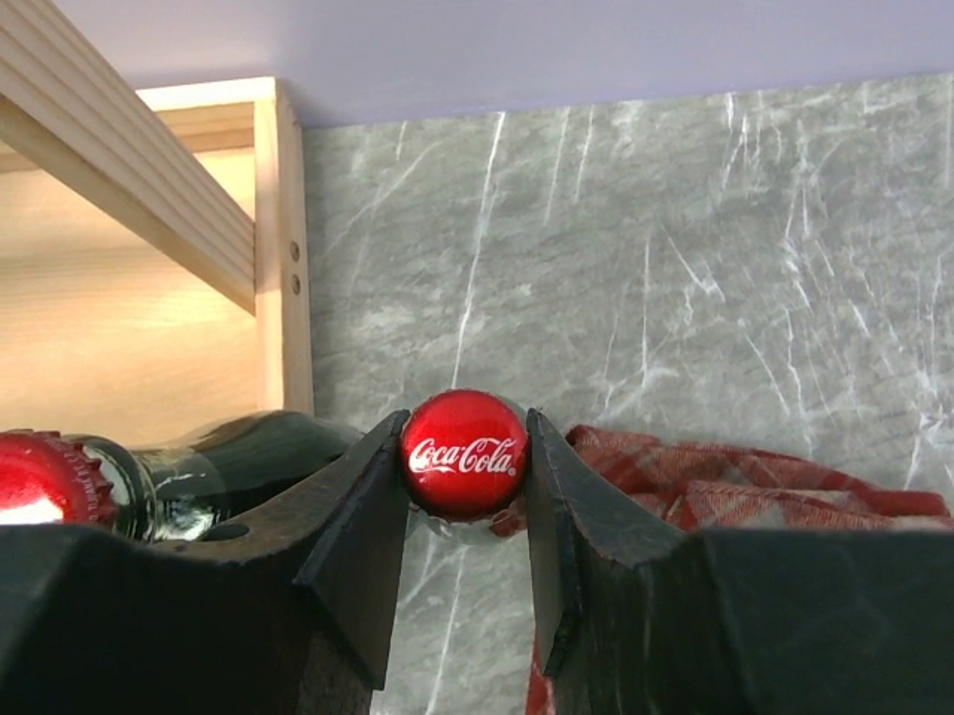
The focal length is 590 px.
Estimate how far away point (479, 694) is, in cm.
33.0
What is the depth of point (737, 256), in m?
0.387
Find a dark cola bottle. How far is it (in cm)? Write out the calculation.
Position in the image: (465, 452)
Edge pixels: (404, 466), (525, 466)
Apparent size = 525 - 404 = 121 px
Actual size ≈ 2.5 cm
Depth = focal length × actual size / apparent size = 590 × 2.5 / 121 = 12.2 cm
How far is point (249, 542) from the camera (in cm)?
6.9
